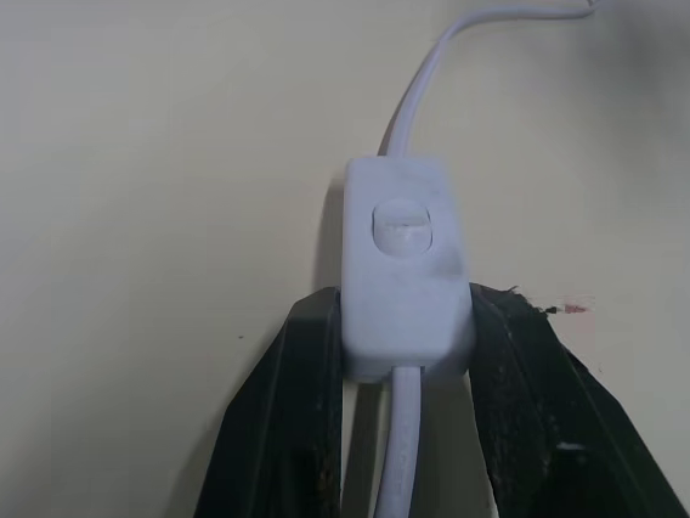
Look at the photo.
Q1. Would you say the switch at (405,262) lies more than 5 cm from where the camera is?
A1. yes

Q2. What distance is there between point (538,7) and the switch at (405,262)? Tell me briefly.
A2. Straight line: 19.1 cm.

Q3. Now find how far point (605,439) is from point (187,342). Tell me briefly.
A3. 7.7 cm or so.

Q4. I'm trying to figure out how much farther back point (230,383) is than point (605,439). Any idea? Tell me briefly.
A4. 3.8 cm more distance.

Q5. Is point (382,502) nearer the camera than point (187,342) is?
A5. yes

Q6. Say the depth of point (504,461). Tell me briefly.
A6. Estimated at 7.0 cm.

